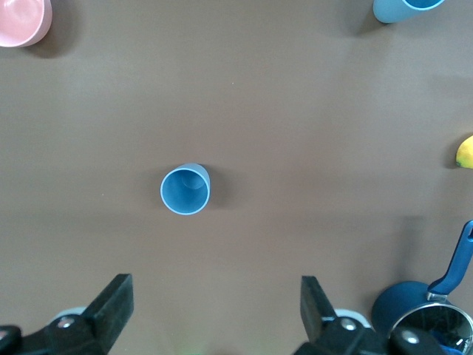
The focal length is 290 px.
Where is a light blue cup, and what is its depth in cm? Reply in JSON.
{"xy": [186, 185], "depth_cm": 56.4}
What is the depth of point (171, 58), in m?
0.511
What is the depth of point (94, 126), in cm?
54.1
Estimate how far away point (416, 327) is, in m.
0.567
